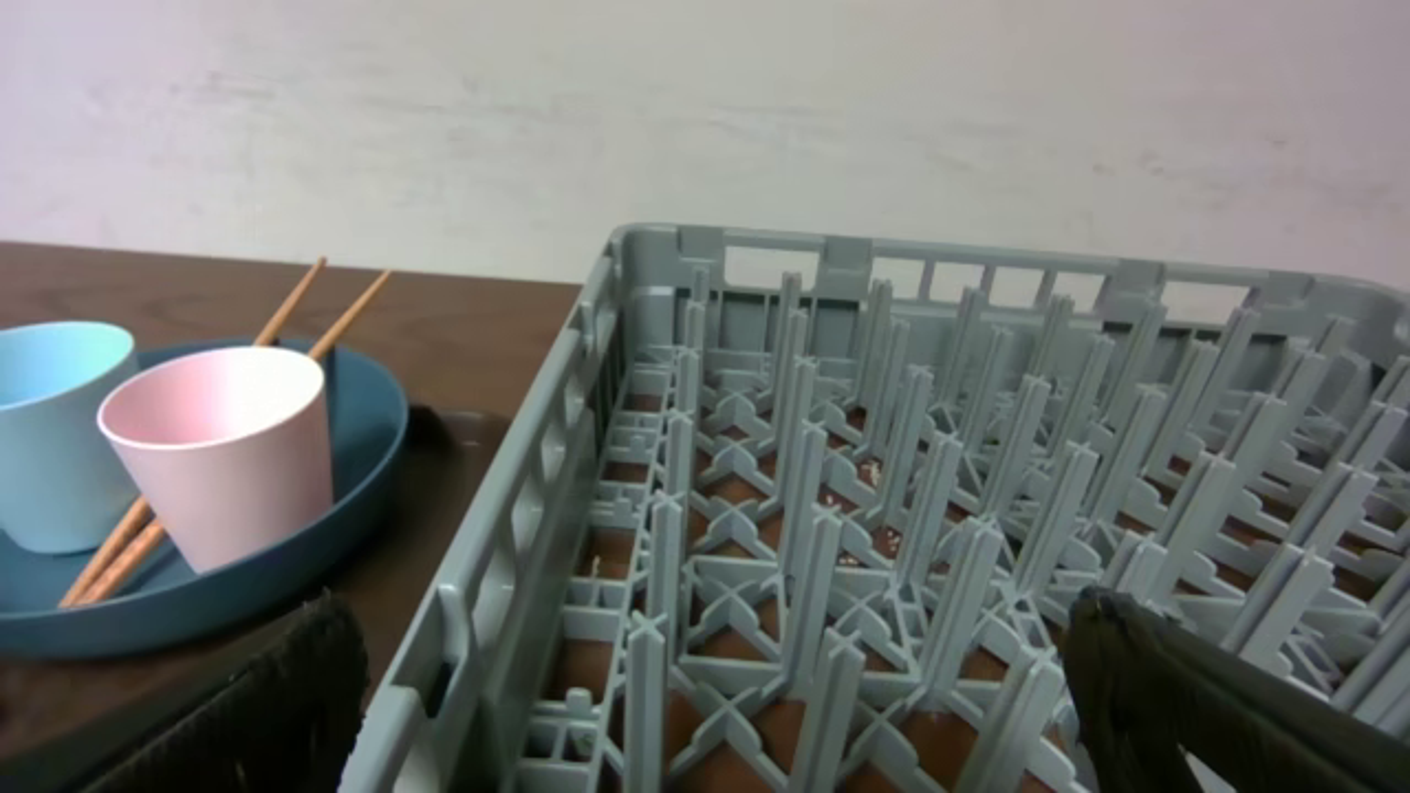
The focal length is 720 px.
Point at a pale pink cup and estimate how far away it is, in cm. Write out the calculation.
Location: (212, 421)
Edges: (190, 356), (281, 537)
Span in the image = √((281 - 190)² + (537 - 356)²) = 203 px
Real span ≈ 8.7 cm
Depth = focal length · real span / span in the image = 720 · 8.7 / 203 = 30.9 cm
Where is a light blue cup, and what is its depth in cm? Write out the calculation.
Location: (67, 360)
Edges: (69, 322), (69, 551)
Span in the image = 551 - 322 = 229 px
Real span ≈ 10.1 cm
Depth = focal length · real span / span in the image = 720 · 10.1 / 229 = 31.8 cm
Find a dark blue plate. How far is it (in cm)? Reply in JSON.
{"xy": [172, 604], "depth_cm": 24.9}
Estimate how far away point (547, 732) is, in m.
0.245
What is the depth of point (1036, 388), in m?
0.339
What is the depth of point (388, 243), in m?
0.610
